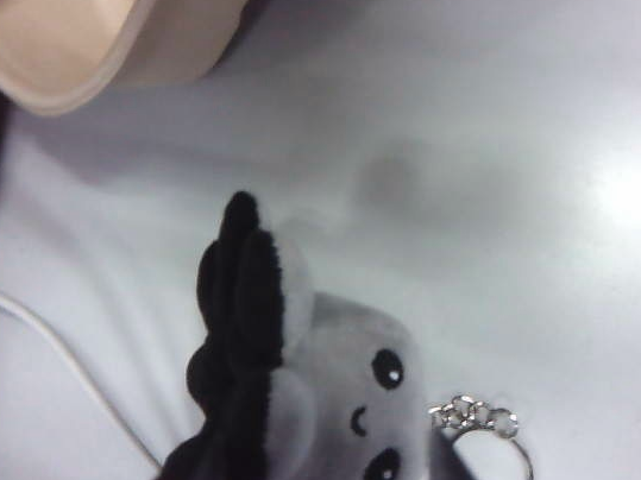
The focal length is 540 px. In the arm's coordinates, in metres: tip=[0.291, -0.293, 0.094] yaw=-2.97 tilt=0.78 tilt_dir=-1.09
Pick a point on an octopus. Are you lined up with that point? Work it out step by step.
Octopus: at (347, 411)
Spot straight below the gripper: (342, 429)
Error right in the picture ≈ -0.001 m
Error up in the picture ≈ 0.003 m
Picture right, in the arm's axes = (cos(yaw), sin(yaw)) = (cos(-2.97), sin(-2.97)) = (-0.985, -0.171)
Picture up, in the arm's axes = (-sin(yaw), cos(yaw)) = (0.171, -0.985)
Move = error right × picture right + error up × picture up = -0.001 × (-0.985, -0.171) + 0.003 × (0.171, -0.985) = (0.001, -0.003) m
Goal = tip + move = (0.291, -0.293) + (0.001, -0.003) = (0.292, -0.296) m
Length of the move = √(0.001² + (-0.003)²) = 0.003 m
Lined up (within 0.02 m)? 0.003 < 0.02, so yes
